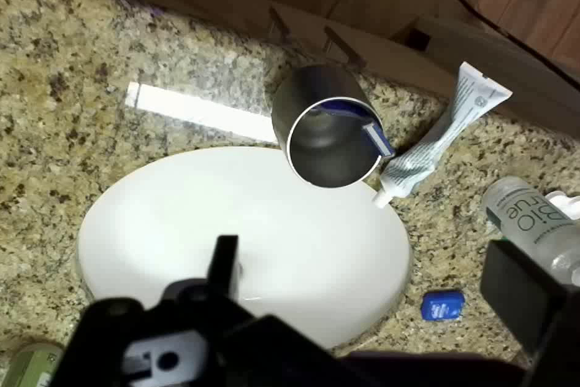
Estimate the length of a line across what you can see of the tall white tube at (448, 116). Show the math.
Real size ~ 14.5 cm
Edge pixels: (382, 183), (487, 78)
Size in the image = sqrt((487 - 382)**2 + (183 - 78)**2) = 148 px
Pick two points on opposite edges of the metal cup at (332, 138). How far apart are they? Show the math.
Real size ~ 11.0 cm
Edge pixels: (298, 69), (355, 182)
Size in the image = sqrt((355 - 298)**2 + (182 - 69)**2) = 127 px
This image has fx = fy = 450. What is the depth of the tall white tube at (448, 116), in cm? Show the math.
Distance = focal length * real size / size in the image = 450 * 14.5 / 148 = 44.1 cm
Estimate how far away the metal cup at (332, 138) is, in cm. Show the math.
Distance = focal length * real size / size in the image = 450 * 11.0 / 127 = 39.0 cm
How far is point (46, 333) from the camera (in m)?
0.570
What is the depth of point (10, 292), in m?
0.528
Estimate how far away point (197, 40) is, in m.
0.412
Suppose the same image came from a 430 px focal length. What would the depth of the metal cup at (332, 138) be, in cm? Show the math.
Distance = focal length * real size / size in the image = 430 * 11.0 / 127 = 37.2 cm
